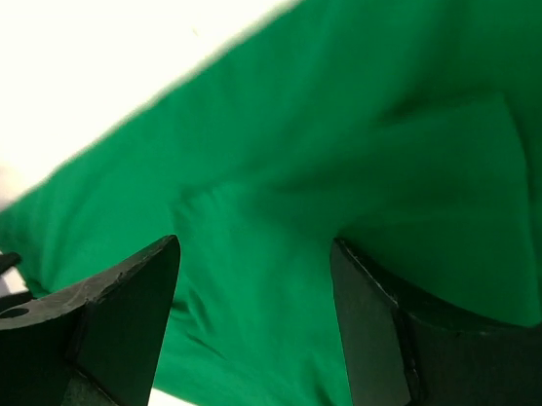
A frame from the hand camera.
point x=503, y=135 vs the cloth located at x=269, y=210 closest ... Point x=503, y=135
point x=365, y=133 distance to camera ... 12.7 centimetres
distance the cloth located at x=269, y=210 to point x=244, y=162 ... 2.4 centimetres
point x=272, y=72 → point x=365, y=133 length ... 4.3 centimetres
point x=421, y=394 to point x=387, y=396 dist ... 1.8 centimetres
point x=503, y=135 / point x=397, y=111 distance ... 3.0 centimetres
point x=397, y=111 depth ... 12.0 centimetres
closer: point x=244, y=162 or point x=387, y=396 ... Point x=387, y=396
